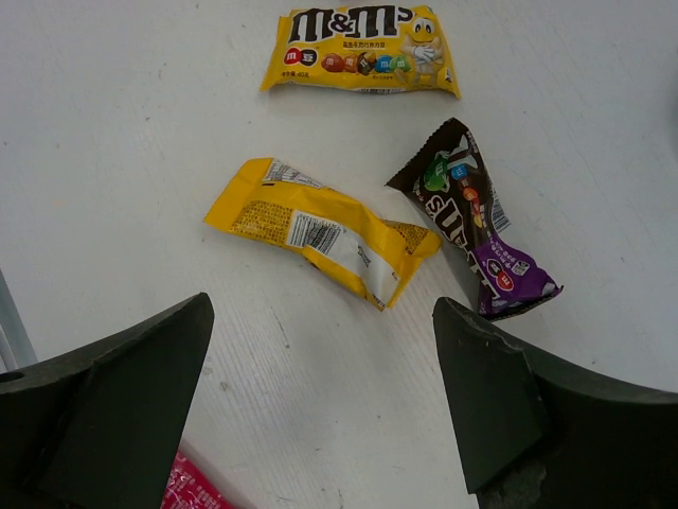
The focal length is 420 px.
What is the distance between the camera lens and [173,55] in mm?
291

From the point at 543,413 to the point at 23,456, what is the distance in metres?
0.084

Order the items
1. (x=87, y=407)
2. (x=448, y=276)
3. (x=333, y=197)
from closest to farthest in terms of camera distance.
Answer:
1. (x=87, y=407)
2. (x=333, y=197)
3. (x=448, y=276)

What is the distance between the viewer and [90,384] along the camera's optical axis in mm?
78

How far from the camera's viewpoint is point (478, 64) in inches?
11.12

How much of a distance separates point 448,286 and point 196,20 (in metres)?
0.257

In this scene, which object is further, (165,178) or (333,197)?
(165,178)

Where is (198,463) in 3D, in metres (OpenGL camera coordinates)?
(-0.090, -0.129, -0.262)

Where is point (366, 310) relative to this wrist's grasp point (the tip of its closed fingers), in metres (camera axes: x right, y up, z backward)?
(0.023, -0.015, -0.119)

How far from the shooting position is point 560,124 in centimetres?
27.6

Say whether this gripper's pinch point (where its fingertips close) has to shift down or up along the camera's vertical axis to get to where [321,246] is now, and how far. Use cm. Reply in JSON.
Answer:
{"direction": "up", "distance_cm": 2.5}

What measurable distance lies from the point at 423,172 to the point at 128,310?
0.694 feet

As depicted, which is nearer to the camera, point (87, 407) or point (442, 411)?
point (87, 407)

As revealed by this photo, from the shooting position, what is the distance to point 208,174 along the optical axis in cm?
28.1

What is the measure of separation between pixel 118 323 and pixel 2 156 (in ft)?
0.482

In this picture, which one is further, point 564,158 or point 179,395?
point 564,158

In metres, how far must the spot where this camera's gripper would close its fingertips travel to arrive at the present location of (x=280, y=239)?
0.106

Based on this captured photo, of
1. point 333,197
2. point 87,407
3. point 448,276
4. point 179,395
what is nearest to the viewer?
point 87,407

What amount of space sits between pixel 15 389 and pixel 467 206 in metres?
0.211

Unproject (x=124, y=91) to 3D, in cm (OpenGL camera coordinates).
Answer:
(-15.2, 11.9, -29.0)

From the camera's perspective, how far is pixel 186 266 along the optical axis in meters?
0.275

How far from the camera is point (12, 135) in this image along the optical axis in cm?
29.0

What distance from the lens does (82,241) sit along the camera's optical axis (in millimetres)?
280

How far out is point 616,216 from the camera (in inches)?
10.56

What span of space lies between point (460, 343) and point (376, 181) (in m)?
0.174

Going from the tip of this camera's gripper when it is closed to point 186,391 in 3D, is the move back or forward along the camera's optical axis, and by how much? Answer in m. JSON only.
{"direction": "back", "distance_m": 0.023}

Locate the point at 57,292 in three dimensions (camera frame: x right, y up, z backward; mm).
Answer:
(-190, -21, -277)
